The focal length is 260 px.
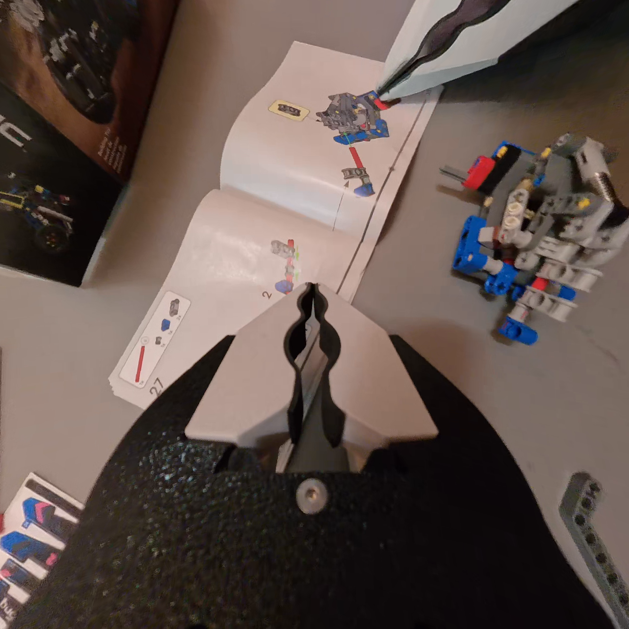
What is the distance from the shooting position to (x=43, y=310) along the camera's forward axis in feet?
0.520

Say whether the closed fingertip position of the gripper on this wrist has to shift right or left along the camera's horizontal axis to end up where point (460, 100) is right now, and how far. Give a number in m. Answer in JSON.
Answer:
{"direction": "right", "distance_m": 0.096}

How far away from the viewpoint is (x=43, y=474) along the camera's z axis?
141mm

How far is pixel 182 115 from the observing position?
181 mm

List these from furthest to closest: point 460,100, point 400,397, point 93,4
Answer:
point 460,100 → point 93,4 → point 400,397

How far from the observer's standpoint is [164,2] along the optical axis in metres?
0.182

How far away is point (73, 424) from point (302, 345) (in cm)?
14.1

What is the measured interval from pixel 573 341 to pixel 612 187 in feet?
0.260

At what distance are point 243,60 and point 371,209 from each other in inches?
5.93

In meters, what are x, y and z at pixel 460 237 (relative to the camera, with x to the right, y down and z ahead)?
(0.079, -0.042, 0.143)

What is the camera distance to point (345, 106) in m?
0.173

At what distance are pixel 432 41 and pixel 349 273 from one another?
17.8 cm

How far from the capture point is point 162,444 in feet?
0.204

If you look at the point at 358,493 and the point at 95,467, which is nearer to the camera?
the point at 358,493

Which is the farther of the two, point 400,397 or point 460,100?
point 460,100

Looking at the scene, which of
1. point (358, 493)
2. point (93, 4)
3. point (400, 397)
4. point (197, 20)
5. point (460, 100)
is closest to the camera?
point (358, 493)

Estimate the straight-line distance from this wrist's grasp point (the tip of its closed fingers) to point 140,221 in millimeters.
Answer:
120

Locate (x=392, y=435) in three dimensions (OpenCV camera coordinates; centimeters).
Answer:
(1.9, 3.0, 6.4)

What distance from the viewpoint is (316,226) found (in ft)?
0.517

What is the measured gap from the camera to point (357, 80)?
179mm

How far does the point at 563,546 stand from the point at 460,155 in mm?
215

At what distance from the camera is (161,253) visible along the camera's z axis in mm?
163

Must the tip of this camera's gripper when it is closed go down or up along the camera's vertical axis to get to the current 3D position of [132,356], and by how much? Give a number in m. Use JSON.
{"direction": "down", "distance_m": 0.039}

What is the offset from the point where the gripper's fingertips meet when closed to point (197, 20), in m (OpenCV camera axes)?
(-0.087, -0.204, 0.044)

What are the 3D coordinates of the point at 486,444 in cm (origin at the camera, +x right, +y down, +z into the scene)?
(4.1, 3.1, 6.3)

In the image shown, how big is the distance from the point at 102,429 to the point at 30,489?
4.5 centimetres
